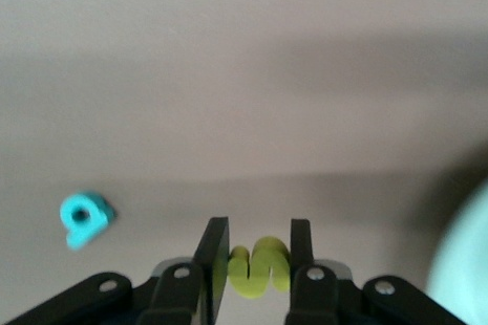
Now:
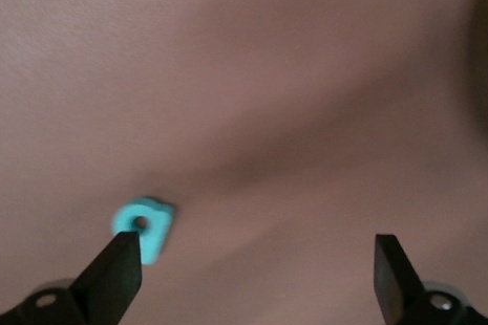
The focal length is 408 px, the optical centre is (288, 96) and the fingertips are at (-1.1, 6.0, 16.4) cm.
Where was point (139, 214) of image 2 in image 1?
[85, 206]
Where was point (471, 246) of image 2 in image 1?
out of view
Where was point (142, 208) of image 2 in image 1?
[89, 202]
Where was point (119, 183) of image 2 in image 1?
[80, 177]
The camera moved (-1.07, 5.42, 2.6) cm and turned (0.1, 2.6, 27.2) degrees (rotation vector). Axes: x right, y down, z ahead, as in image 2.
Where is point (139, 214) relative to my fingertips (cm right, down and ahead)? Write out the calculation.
Same point in image 1: (85, 206)
Lens distortion: small
Corrected for the turn = (85, 206) rotated by (-0.1, -2.6, -27.2) degrees = (137, 296)
Parallax in y = 296 - 214 = 82 px
Pixels from centre = 296 - 96 = 200 px
Depth = (focal length · move down - pixels from centre · move ahead) / parallax = (408 · 5.42 - 200 · 2.6) / 82 = (2211.36 - 520) / 82 = 1691.36 / 82 = 20.6 cm
Right of the camera ≈ -7.6 cm
Down from the camera ≈ 6.1 cm
Offset = (right, down, depth) - fingertips = (-7.6, 6.1, 20.6) - (-1.1, 6.0, 16.4) = (-6.5, 0.1, 4.2) cm
If I closed now, would that point be between the fingertips? no
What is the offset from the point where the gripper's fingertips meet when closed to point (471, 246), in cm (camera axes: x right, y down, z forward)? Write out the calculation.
Same point in image 1: out of view, so can't triangulate
Estimated depth ≈ 23.5 cm
Right of the camera ≈ 10.7 cm
Down from the camera ≈ 8.8 cm
Offset = (right, down, depth) - fingertips = (10.7, 8.8, 23.5) - (-1.1, 6.0, 16.4) = (11.8, 2.8, 7.1) cm
If I closed now, would that point be between the fingertips? no
